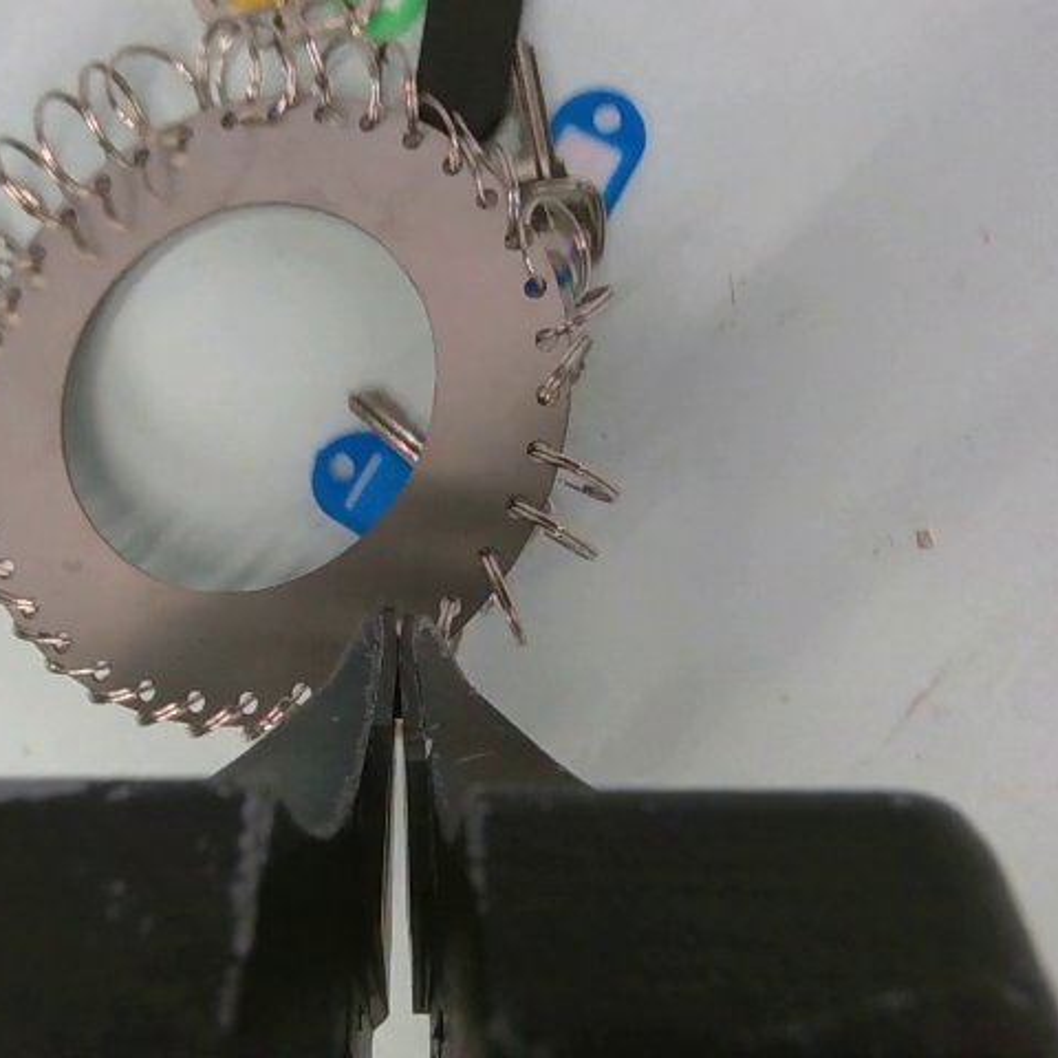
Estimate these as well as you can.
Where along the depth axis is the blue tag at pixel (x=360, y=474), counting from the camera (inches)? 8.0 inches.
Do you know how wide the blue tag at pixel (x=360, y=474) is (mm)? 21 millimeters.
